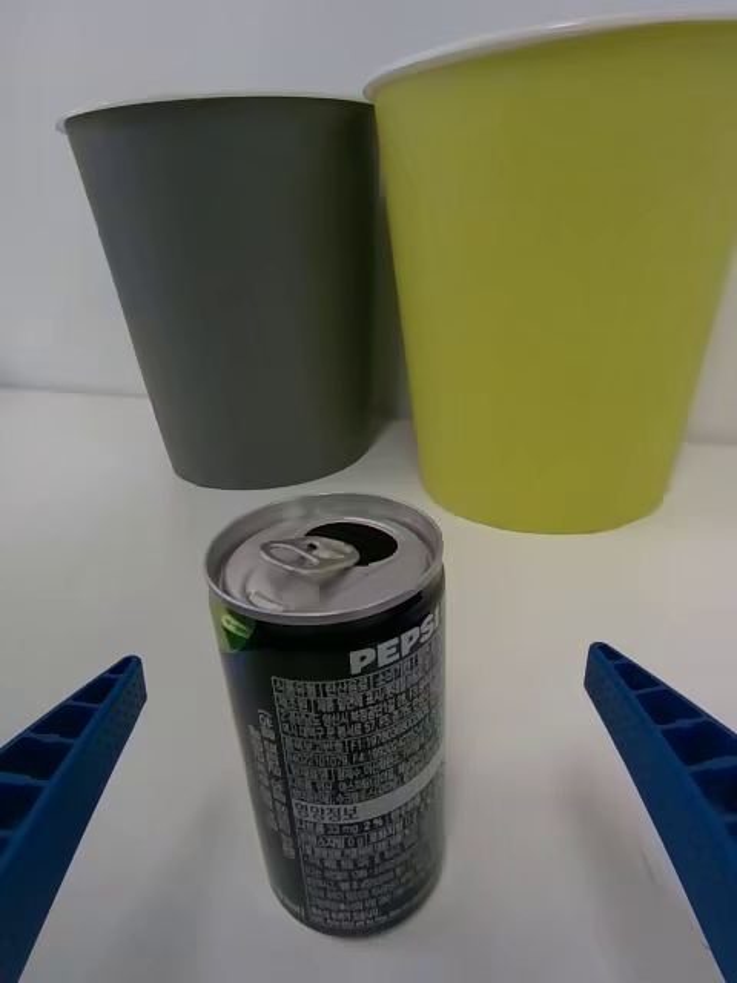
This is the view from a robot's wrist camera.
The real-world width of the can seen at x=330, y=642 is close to 4.7 cm.
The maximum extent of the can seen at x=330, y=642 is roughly 11.0 cm.
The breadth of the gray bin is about 16.2 cm.
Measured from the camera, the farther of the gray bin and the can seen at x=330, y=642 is the gray bin.
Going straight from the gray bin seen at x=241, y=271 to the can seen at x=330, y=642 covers 28.7 cm.
